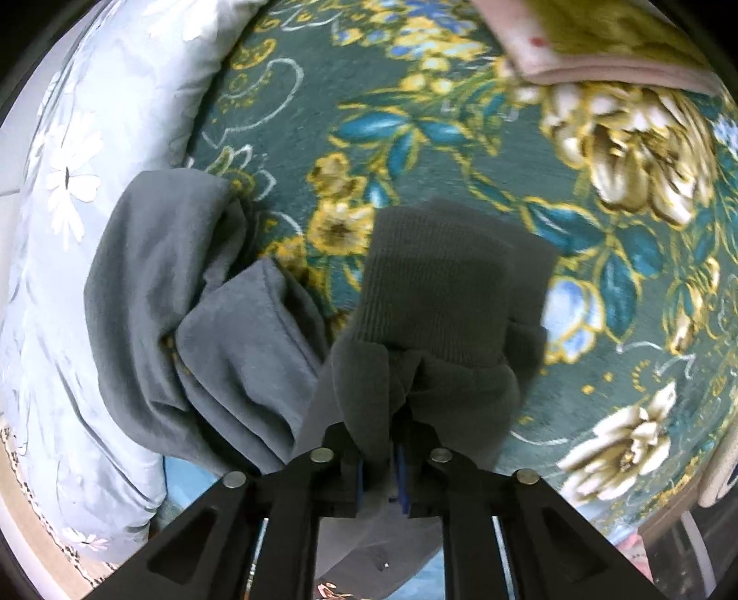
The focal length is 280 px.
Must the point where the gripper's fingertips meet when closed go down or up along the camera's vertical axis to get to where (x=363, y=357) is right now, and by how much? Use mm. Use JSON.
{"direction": "up", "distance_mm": 25}

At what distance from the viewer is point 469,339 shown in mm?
109

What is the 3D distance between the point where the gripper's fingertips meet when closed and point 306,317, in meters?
0.076

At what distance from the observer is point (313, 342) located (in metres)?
0.180

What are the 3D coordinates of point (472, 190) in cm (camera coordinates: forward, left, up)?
(15.1, -5.9, 8.1)

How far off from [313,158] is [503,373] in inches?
6.67

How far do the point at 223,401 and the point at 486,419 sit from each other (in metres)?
0.164

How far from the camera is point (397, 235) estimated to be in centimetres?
10.0

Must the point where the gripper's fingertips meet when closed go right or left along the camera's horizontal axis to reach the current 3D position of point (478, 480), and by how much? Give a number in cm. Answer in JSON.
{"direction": "right", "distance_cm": 2.7}

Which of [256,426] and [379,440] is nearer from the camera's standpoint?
[379,440]

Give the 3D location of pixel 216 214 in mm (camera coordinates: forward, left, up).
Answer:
(133, 89, 61)

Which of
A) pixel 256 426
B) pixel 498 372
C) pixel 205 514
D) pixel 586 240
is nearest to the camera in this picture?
pixel 205 514

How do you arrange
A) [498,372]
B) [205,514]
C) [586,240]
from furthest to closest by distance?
[586,240]
[498,372]
[205,514]

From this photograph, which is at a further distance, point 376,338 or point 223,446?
point 223,446

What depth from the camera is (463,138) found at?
14.0 centimetres

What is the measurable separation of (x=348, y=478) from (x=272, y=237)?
6.63 inches

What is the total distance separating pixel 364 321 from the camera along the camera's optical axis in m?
0.101

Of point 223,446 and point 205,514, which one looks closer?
point 205,514

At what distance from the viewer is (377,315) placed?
0.101 m

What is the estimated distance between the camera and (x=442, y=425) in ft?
0.357

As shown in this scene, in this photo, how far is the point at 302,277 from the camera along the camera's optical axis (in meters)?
0.192

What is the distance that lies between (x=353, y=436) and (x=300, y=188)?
158 millimetres

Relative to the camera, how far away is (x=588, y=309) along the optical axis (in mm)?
154

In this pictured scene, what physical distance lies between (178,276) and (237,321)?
4.7cm

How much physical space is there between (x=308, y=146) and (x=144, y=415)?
0.223m

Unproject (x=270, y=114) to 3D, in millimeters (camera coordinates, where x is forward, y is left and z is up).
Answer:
(154, 75, 151)

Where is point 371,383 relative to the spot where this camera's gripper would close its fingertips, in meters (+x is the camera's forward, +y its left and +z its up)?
(-0.036, 0.002, 0.017)
